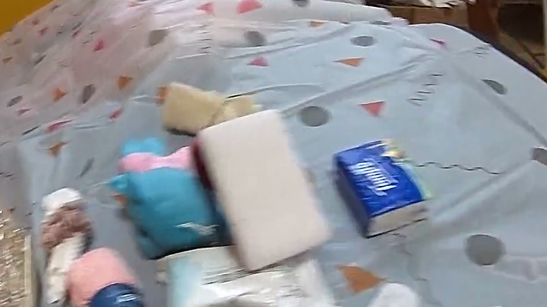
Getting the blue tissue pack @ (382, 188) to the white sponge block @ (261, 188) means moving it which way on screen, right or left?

left

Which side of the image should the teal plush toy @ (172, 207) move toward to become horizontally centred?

right

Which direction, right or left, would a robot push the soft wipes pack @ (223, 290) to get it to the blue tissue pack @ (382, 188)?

right

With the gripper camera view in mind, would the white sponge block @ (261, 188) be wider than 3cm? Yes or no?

Yes

